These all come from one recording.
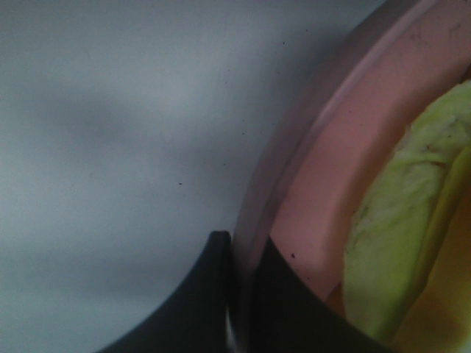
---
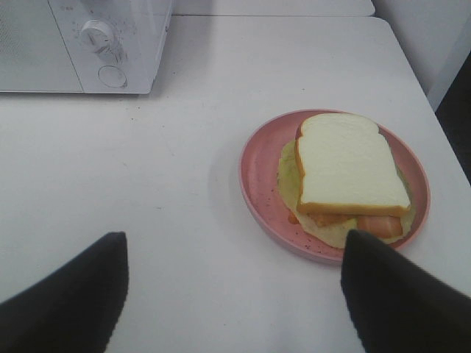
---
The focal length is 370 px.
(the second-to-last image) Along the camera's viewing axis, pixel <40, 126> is 17.3 centimetres out.
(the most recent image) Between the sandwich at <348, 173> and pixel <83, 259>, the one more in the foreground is pixel <83, 259>.
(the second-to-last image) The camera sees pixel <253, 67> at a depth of 20.3 centimetres.
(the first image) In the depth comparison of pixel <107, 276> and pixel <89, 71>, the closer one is pixel <89, 71>.
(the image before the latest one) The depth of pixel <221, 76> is 19.8 centimetres.
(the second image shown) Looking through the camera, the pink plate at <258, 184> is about 42.7 centimetres away.
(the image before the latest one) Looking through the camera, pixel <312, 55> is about 21.3 centimetres away.
